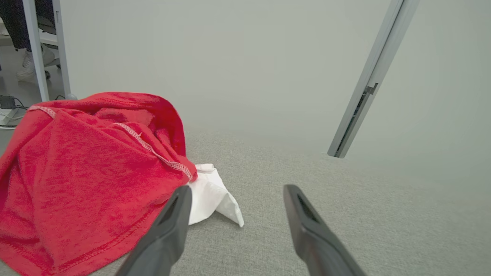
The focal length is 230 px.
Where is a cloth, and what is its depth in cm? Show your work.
Position in the image: (94, 166)
Endpoints: (4, 261), (156, 96)
Size in pixels = √((156 − 4)² + (261 − 96)²) = 224 px
Real size ≈ 21.8 cm
Depth = focal length × real size / size in pixels = 230 × 21.8 / 224 = 22.4 cm
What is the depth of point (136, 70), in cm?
77.4
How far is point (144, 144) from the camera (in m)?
0.252
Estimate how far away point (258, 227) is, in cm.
24.9
